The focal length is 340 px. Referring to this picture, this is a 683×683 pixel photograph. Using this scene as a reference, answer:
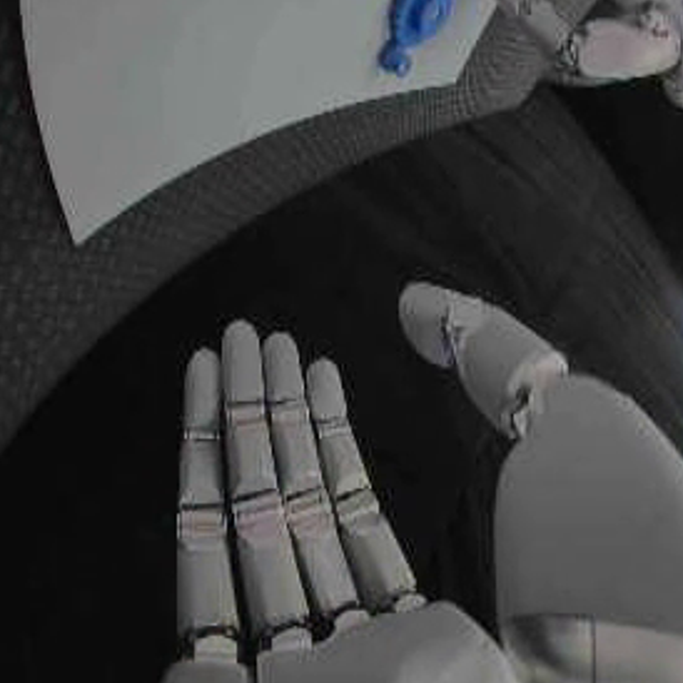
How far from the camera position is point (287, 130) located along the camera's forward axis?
244 mm

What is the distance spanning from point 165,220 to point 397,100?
24.2 cm

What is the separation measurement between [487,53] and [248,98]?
13.82 inches

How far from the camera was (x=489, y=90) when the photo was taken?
0.468 metres

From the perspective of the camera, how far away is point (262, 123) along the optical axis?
0.696ft

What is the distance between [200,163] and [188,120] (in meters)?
0.030

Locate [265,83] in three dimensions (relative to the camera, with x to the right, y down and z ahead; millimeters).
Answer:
(-52, -126, 189)

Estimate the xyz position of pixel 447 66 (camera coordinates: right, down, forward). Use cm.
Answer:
(9.9, -24.6, 31.5)

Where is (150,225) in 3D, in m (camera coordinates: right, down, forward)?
(-0.124, -0.061, 0.201)

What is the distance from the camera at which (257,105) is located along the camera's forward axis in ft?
0.649

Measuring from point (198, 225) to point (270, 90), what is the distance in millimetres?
91

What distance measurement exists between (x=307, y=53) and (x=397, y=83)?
125mm

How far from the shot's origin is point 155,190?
189mm

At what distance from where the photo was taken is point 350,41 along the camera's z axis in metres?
0.207

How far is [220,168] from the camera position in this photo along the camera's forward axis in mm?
220

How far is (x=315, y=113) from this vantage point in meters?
0.241

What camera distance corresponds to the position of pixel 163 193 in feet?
0.638

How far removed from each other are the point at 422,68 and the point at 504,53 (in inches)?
8.64
